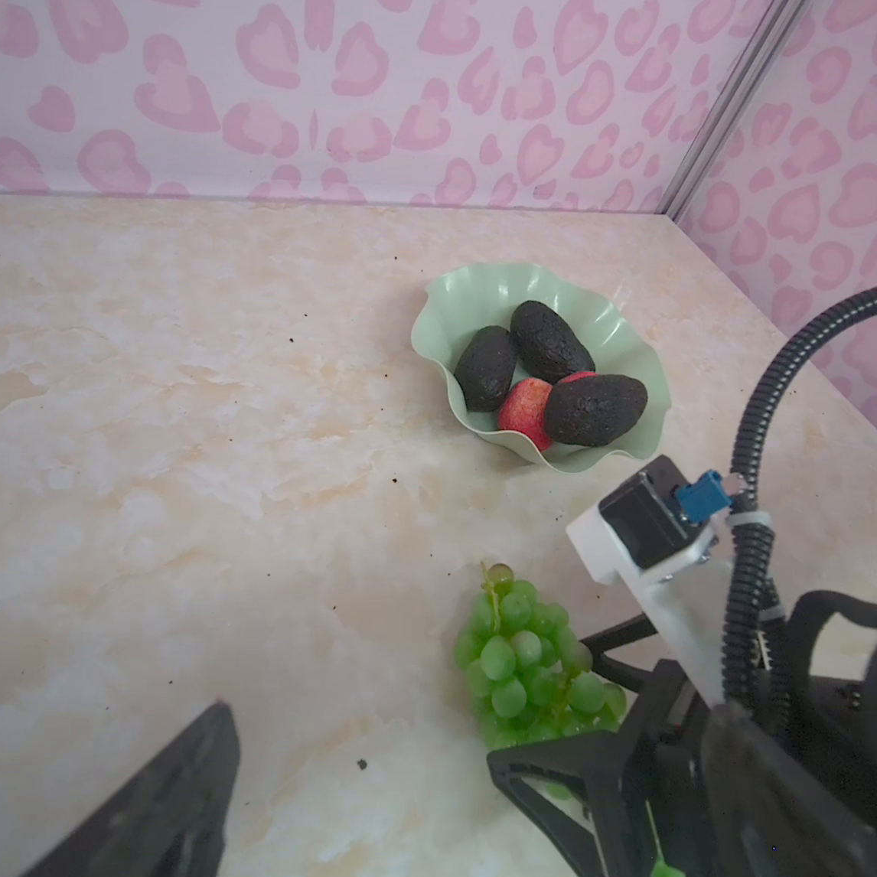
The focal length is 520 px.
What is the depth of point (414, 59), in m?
0.55
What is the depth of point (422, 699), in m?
0.30
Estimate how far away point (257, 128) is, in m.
0.53
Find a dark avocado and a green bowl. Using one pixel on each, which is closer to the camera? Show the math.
Dark avocado: at (487, 362), depth ≈ 41.9 cm
Green bowl: at (477, 292), depth ≈ 47.3 cm
Comparison: 41.9 < 47.3
Closer to the camera: dark avocado
